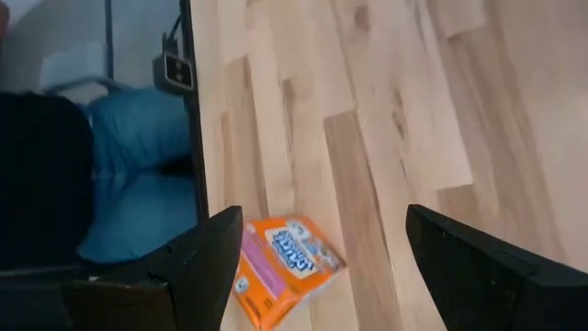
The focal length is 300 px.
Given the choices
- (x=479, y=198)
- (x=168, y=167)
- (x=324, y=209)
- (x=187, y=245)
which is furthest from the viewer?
(x=168, y=167)

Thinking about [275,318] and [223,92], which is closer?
[275,318]

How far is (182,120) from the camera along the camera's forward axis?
30.50 inches

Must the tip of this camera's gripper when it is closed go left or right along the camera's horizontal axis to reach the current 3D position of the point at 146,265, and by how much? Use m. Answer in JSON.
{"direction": "left", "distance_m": 0.044}

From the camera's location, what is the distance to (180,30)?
47.3cm

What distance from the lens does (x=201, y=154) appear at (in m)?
0.428

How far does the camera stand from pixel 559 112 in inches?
9.70

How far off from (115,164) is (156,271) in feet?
2.850

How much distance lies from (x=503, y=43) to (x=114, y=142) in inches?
33.55

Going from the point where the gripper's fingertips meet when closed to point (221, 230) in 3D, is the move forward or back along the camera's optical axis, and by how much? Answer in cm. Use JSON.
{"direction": "back", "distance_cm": 2.5}

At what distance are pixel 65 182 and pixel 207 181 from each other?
0.536 metres

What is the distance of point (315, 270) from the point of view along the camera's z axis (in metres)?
0.260

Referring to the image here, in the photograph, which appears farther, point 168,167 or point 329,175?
point 168,167

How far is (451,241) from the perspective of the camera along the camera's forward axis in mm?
78

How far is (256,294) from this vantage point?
217 millimetres

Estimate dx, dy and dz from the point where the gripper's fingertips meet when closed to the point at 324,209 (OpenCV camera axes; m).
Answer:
(0.018, 0.030, 0.224)

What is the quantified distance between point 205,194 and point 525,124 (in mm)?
374

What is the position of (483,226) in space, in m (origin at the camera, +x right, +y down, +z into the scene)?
(0.164, 0.054, 0.263)

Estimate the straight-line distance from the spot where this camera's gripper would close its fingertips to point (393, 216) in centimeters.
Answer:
21.0

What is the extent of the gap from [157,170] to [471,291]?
870mm

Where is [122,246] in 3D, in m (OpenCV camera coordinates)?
(-0.431, 0.197, 0.720)

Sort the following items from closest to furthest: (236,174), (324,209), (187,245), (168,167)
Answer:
1. (187,245)
2. (324,209)
3. (236,174)
4. (168,167)

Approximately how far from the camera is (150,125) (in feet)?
2.537

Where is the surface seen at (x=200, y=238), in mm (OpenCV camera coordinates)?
(-26, 19, 78)

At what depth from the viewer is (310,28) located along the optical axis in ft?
1.204

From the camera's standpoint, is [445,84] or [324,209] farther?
[324,209]
